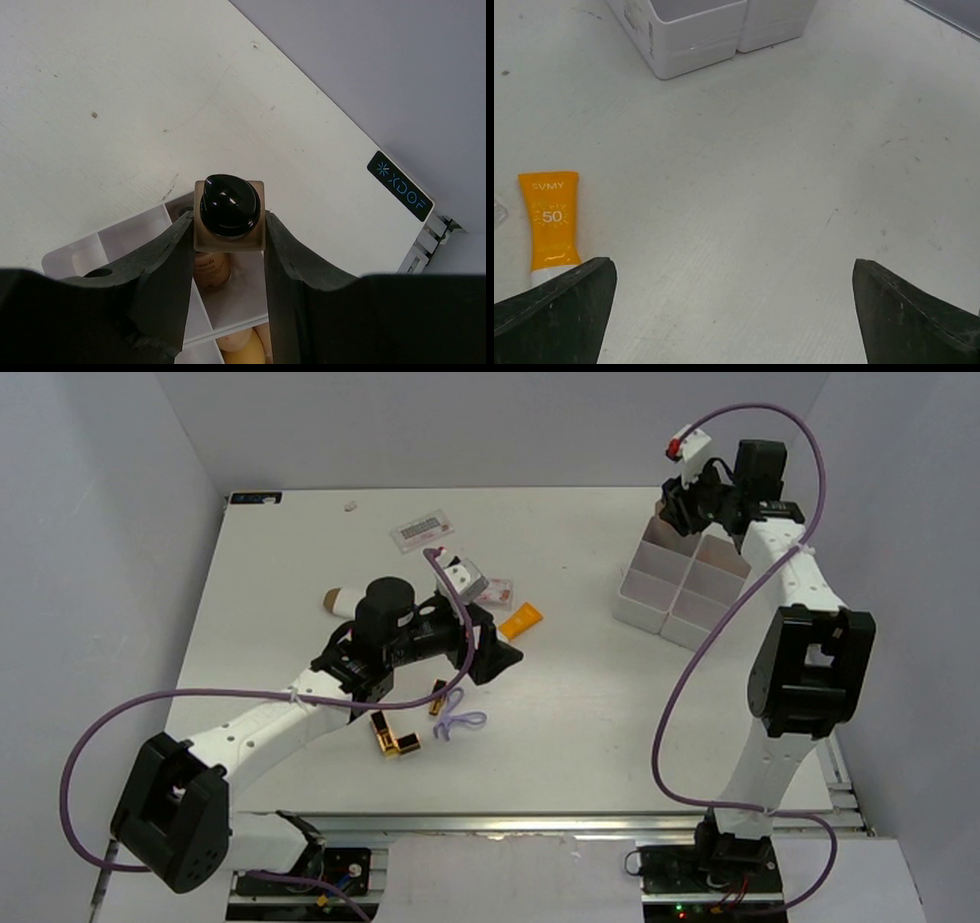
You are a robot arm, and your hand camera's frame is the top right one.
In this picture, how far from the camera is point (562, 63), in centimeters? The depth is 43.3 centimeters.
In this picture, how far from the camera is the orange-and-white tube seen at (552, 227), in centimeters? The depth is 32.6 centimeters.
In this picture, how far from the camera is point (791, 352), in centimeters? The depth is 33.0 centimeters.
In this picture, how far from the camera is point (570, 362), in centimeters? The depth is 11.3 centimeters.
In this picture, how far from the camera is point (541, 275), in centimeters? The depth is 30.6 centimeters.
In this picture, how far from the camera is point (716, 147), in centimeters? The depth is 41.5 centimeters.
